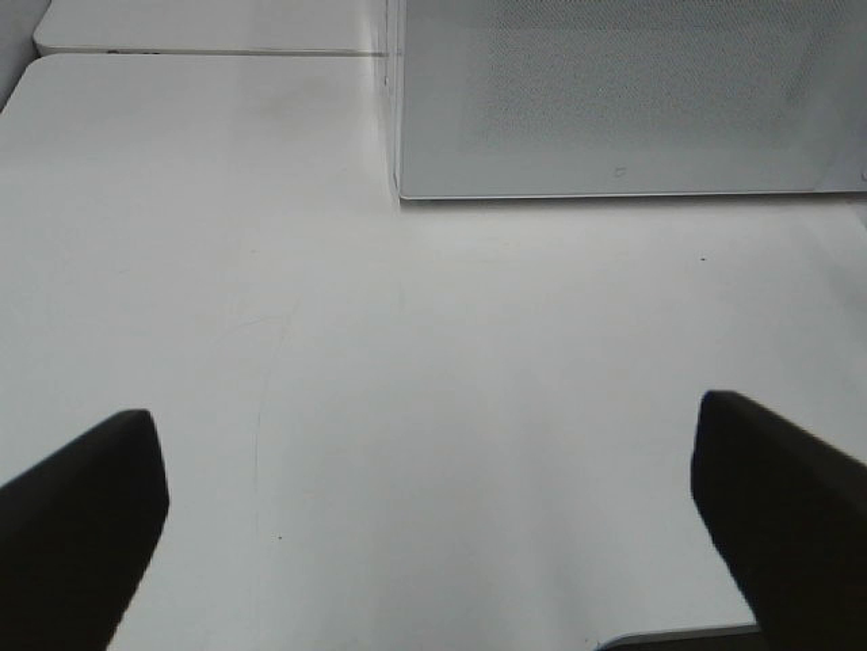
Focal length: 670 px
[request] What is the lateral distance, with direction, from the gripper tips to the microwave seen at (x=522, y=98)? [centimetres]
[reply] right: 6.9cm
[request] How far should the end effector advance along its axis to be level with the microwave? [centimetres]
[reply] 38.2cm
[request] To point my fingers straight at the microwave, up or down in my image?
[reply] up
